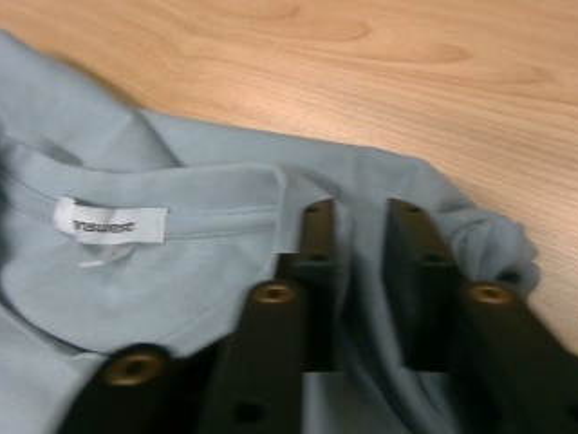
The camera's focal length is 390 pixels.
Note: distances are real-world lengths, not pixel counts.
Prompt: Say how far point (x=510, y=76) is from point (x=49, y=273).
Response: That's roughly 228 millimetres.

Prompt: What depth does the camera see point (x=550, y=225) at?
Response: Around 141 millimetres.

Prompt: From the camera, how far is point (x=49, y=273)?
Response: Roughly 192 millimetres.

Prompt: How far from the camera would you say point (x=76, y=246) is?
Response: Close to 192 millimetres.

